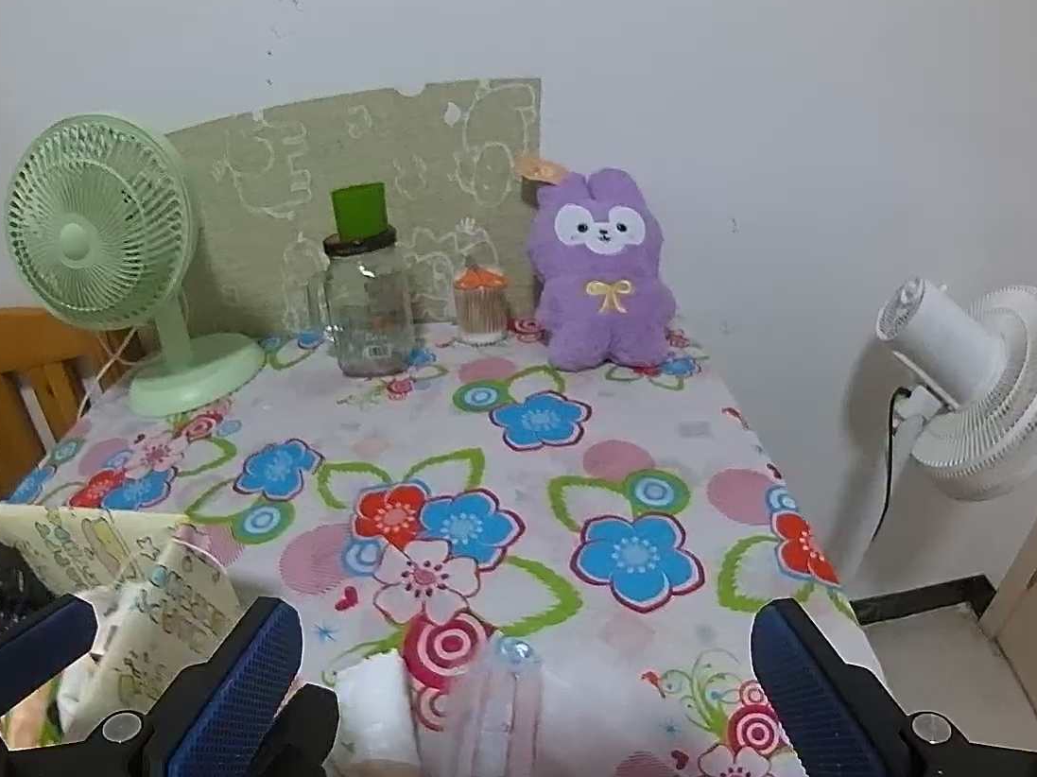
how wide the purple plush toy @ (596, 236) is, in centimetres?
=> 11.9
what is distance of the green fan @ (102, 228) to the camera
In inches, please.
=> 15.0
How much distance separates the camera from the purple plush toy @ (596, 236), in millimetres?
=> 544
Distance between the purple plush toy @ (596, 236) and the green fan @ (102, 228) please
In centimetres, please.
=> 46.6
